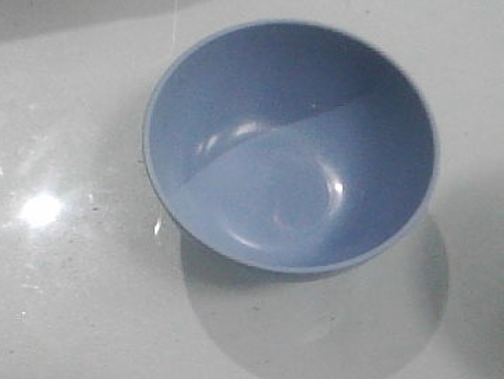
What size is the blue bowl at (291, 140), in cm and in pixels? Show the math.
Physical size ≈ 13.3 cm
Edges: (150, 100), (428, 193)
Size in the image = √((428 − 150)² + (193 − 100)²) = 293 px
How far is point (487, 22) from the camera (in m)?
0.407
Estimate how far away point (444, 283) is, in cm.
34.6
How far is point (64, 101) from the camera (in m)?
0.383
